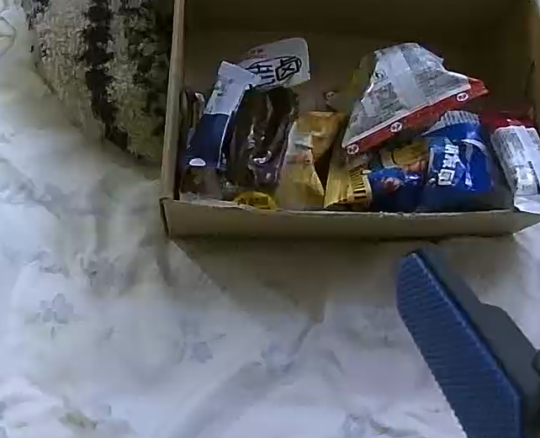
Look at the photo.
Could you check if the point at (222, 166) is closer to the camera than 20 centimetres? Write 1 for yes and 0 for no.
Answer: 0
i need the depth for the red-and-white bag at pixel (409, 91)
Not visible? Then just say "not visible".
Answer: Around 32.9 centimetres.
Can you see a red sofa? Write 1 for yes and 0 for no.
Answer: 0
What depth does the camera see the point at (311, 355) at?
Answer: Around 31.5 centimetres.
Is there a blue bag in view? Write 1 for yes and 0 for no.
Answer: 1
